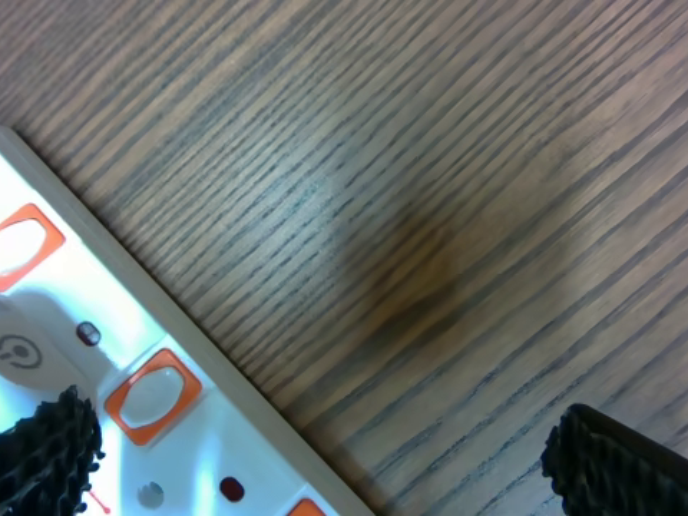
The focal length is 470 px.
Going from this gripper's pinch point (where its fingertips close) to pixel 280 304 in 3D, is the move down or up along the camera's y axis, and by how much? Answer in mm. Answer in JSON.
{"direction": "up", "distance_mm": 20}

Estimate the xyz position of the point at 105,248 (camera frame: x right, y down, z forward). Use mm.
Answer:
(-69, -3, 133)

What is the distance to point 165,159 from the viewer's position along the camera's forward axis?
5.59 inches

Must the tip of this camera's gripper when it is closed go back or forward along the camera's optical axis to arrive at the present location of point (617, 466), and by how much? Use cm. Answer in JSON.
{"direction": "back", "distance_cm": 1.7}

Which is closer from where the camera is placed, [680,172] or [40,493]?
[40,493]

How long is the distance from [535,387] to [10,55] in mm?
191

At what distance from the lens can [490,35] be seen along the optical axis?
13.4cm

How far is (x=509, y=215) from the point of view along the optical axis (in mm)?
135

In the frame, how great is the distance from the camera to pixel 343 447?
0.141 m

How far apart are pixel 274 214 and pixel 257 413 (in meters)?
0.058

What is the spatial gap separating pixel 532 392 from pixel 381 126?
3.51 inches

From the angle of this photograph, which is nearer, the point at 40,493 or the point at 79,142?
the point at 40,493

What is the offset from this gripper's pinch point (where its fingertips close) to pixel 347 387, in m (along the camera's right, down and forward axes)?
(0.003, 0.005, 0.045)

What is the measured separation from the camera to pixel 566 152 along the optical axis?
0.437 feet

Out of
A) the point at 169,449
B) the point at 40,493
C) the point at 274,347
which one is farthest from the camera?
the point at 274,347

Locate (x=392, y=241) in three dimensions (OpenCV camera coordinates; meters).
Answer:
(0.014, -0.005, 0.138)

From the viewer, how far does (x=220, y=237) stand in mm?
142

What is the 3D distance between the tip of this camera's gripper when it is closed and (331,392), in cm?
4.6

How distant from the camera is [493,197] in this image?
135mm

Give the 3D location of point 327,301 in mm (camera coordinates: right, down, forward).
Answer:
(-5, 13, 140)

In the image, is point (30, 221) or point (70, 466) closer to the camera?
point (70, 466)

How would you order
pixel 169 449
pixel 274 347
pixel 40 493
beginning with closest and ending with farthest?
pixel 40 493 < pixel 169 449 < pixel 274 347

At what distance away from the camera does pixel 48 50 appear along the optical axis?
143 mm

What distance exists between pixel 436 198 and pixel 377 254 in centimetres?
2.4

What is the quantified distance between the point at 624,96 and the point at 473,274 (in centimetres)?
6.5

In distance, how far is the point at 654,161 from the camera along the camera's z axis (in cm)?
13.2

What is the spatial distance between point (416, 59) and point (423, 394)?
0.324 ft
